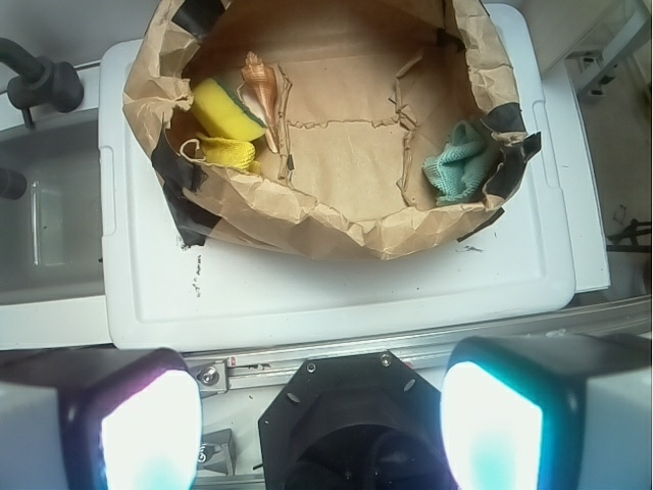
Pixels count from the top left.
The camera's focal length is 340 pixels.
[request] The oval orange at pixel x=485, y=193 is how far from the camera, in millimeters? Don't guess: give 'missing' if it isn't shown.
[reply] missing
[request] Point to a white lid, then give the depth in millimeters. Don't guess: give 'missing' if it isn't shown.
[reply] x=338, y=292, 303 mm
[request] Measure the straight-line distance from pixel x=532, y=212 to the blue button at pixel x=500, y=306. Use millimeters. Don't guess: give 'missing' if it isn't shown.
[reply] missing
